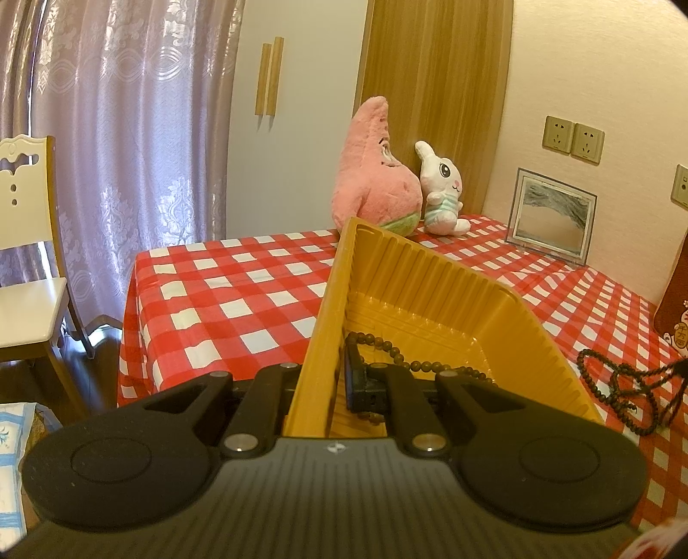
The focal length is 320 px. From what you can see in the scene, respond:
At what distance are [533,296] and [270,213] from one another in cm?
70.1

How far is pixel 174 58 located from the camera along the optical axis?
0.890 metres

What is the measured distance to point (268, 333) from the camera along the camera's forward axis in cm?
29.3

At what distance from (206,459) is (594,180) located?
0.888 metres

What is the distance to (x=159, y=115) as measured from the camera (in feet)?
3.226

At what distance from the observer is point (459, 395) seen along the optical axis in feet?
0.255

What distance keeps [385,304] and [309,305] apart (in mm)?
84

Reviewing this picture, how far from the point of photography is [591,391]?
25.9 centimetres

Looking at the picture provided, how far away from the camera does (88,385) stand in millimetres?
967

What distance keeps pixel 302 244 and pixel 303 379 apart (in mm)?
410

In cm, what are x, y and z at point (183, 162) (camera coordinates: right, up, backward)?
(-60.3, 43.7, -111.6)

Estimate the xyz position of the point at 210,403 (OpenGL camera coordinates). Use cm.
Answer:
(-3.2, -3.3, -7.2)

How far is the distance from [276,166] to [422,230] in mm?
421

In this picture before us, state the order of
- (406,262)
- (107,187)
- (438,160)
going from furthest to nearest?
(107,187) > (438,160) > (406,262)

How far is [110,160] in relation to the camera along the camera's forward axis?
0.933 m

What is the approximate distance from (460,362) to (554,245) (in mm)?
532

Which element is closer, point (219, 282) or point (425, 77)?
point (219, 282)

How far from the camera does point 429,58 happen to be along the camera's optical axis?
0.533 m

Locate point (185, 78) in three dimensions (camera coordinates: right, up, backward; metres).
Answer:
(-0.566, 0.729, -0.950)

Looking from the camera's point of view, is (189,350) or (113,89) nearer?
(189,350)

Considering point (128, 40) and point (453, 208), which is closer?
point (453, 208)

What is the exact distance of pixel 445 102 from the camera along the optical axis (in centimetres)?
61.1

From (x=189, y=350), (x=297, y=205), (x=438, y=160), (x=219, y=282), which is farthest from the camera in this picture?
(x=297, y=205)
